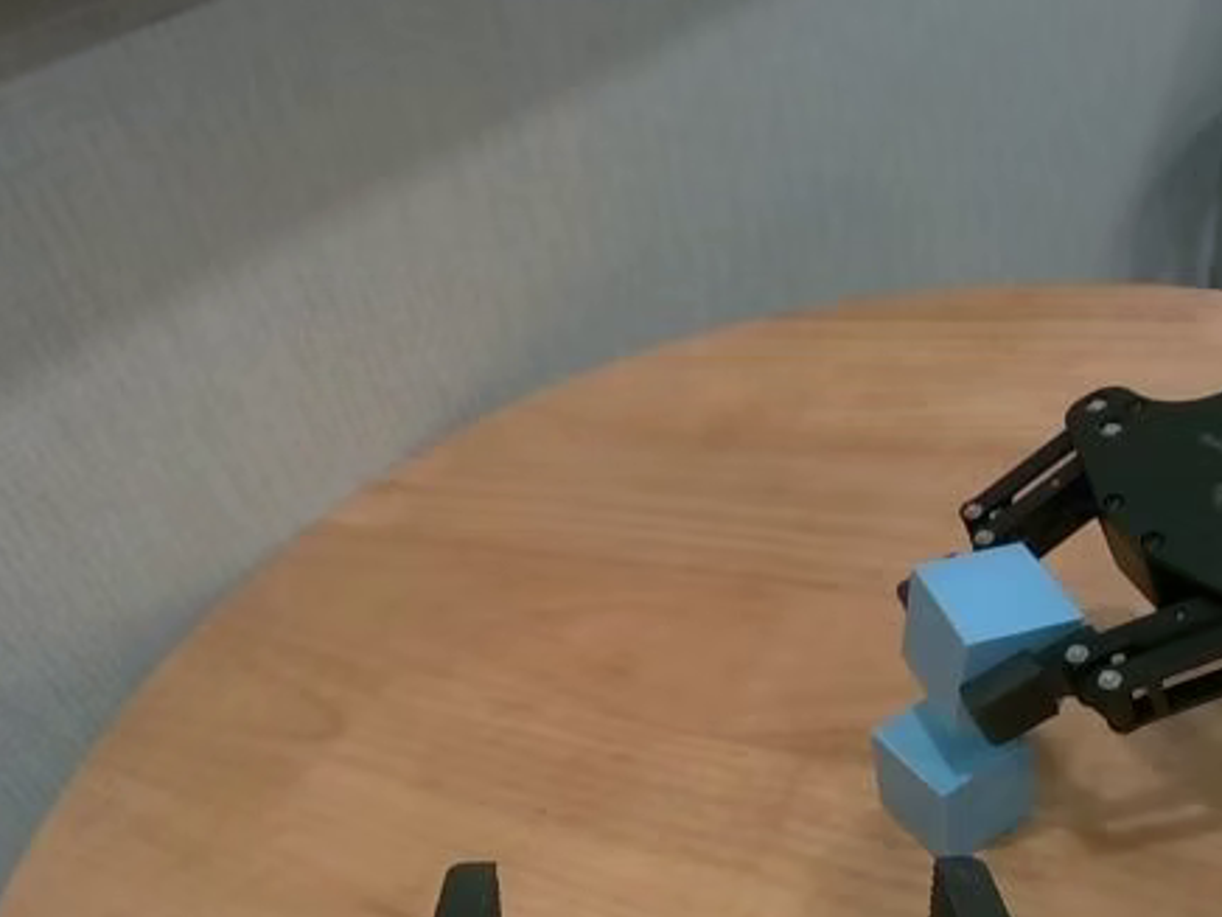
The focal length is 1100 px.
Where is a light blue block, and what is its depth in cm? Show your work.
Position in the image: (954, 789)
Edge pixels: (920, 703), (989, 841)
Size in pixels = sqrt((989 - 920)^2 + (841 - 703)^2) = 154 px
True size: about 4.1 cm
Distance from the camera = focal length * true size / size in pixels = 1100 * 4.1 / 154 = 29.3 cm
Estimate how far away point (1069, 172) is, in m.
0.985
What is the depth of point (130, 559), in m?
0.457
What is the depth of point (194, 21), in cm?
41.4
